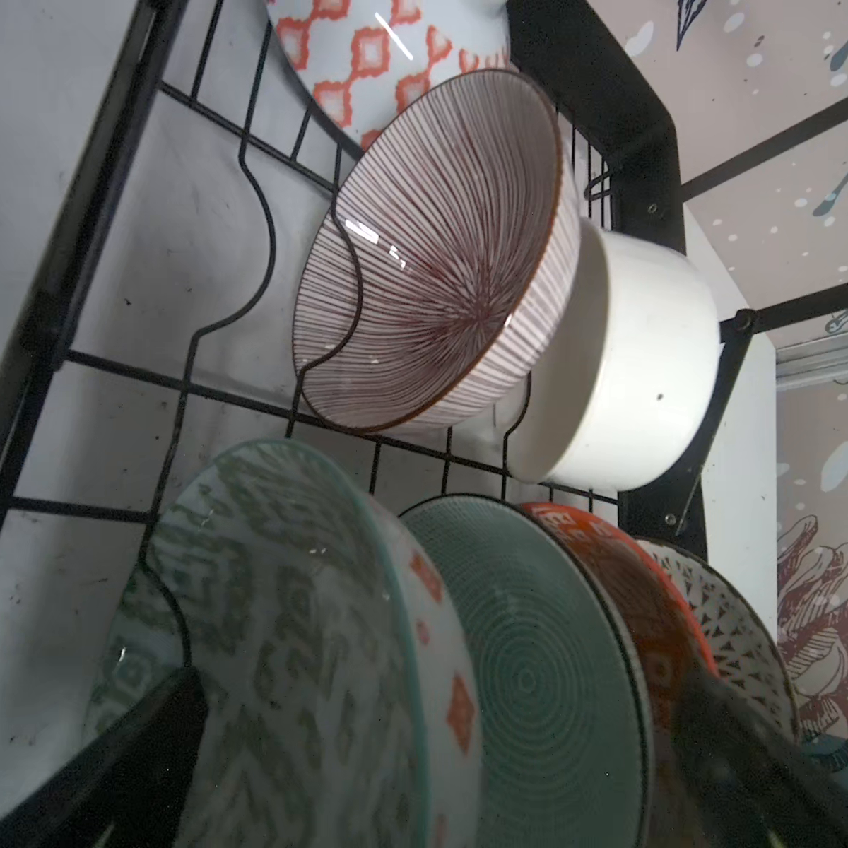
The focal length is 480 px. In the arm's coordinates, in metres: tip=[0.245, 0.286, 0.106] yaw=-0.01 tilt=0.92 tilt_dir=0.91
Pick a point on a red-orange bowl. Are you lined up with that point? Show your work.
Red-orange bowl: at (632, 587)
Spot straight below the gripper: (261, 618)
Offset right in the picture: about 0.068 m
Offset up in the picture: about 0.014 m
Picture right, in the arm's axes = (cos(yaw), sin(yaw)) = (cos(-0.01), sin(-0.01)) = (1.000, -0.010)
Picture up, in the arm's axes = (-sin(yaw), cos(yaw)) = (0.010, 1.000)
Move = offset right * picture right + offset up * picture up = 0.068 * (1.000, -0.010) + 0.014 * (0.010, 1.000) = (0.068, 0.013) m
Goal = tip + move = (0.245, 0.286) + (0.068, 0.013) = (0.313, 0.299) m
Distance to move = sqrt(0.068^2 + 0.013^2) = 0.069 m
Lined up (within 0.02 m)? 0.069 >= 0.02, so no
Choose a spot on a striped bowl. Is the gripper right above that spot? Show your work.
Striped bowl: at (441, 256)
Spot straight below the gripper: (261, 618)
Offset right in the picture: about 0.041 m
Offset up in the picture: about 0.124 m
Picture right, in the arm's axes = (cos(yaw), sin(yaw)) = (cos(-0.01), sin(-0.01)) = (1.000, -0.010)
Picture up, in the arm's axes = (-sin(yaw), cos(yaw)) = (0.010, 1.000)
Move = offset right * picture right + offset up * picture up = 0.041 * (1.000, -0.010) + 0.124 * (0.010, 1.000) = (0.042, 0.124) m
Goal = tip + move = (0.245, 0.286) + (0.042, 0.124) = (0.287, 0.410) m
Distance to move = sqrt(0.042^2 + 0.124^2) = 0.131 m
Lined up (within 0.02 m)? 0.131 >= 0.02, so no
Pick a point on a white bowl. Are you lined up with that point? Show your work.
White bowl: at (632, 368)
Spot straight below the gripper: (261, 618)
Offset right in the picture: about 0.080 m
Offset up in the picture: about 0.078 m
Picture right, in the arm's axes = (cos(yaw), sin(yaw)) = (cos(-0.01), sin(-0.01)) = (1.000, -0.010)
Picture up, in the arm's axes = (-sin(yaw), cos(yaw)) = (0.010, 1.000)
Move = offset right * picture right + offset up * picture up = 0.080 * (1.000, -0.010) + 0.078 * (0.010, 1.000) = (0.081, 0.077) m
Goal = tip + move = (0.245, 0.286) + (0.081, 0.077) = (0.326, 0.363) m
Distance to move = sqrt(0.081^2 + 0.077^2) = 0.112 m
Lined up (within 0.02 m)? 0.112 >= 0.02, so no
